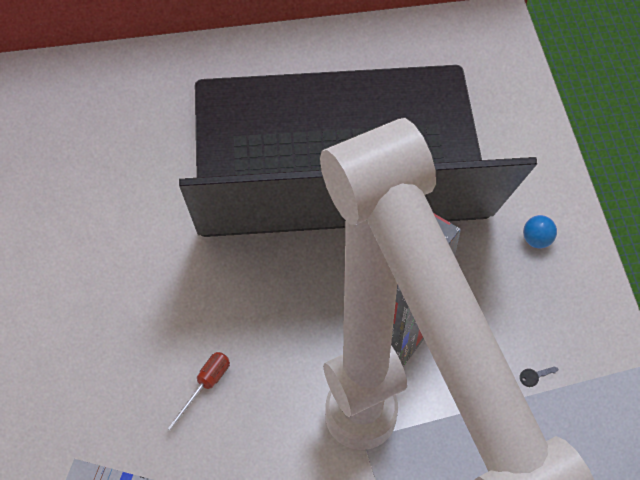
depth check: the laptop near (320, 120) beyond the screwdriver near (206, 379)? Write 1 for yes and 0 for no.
1
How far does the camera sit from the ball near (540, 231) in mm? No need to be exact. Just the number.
1194
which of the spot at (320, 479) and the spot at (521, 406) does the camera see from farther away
spot at (320, 479)
